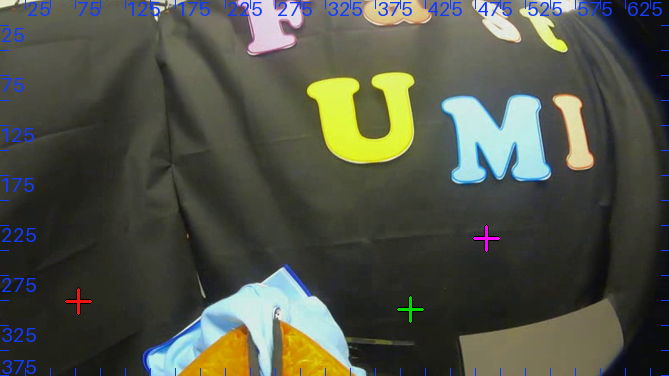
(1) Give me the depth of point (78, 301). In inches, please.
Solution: Point (78, 301) appears at a camera distance of 15.7 in.
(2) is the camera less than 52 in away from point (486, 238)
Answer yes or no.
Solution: yes
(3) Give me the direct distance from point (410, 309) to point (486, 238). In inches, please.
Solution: The distance separating point (410, 309) and point (486, 238) is roughly 15.7 in.
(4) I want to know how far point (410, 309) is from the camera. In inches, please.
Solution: From where the picture was taken, point (410, 309) is about 34.5 in away.
